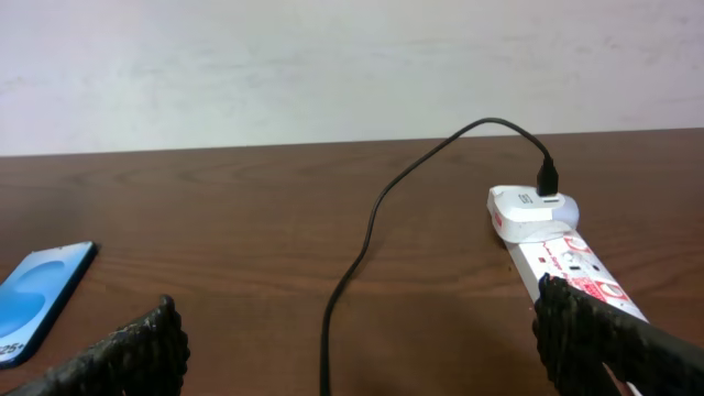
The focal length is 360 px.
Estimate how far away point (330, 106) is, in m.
0.597
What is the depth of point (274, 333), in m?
0.292
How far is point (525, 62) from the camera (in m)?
0.539
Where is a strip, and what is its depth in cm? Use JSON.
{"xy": [572, 264], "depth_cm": 29.7}
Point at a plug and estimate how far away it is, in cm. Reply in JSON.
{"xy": [531, 207], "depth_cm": 31.7}
